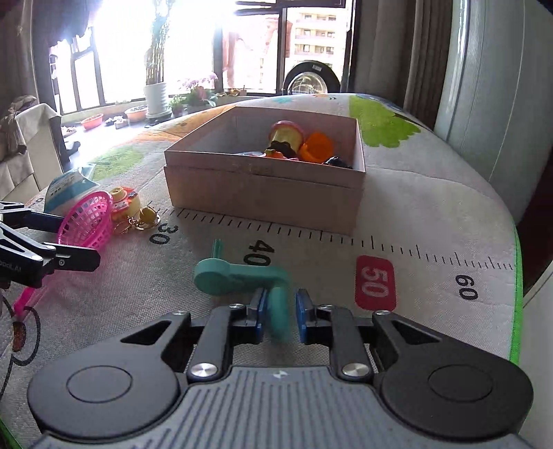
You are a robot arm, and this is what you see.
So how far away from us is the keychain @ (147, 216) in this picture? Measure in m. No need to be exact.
0.24 m

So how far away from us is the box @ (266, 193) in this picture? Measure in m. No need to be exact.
0.24 m

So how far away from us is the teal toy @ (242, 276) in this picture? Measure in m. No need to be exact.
0.17 m

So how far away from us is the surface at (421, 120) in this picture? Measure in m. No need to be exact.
0.65 m

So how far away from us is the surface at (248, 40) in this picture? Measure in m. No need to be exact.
2.13 m

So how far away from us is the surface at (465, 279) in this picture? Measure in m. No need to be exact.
0.20 m

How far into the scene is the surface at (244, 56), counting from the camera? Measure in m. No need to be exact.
2.25 m

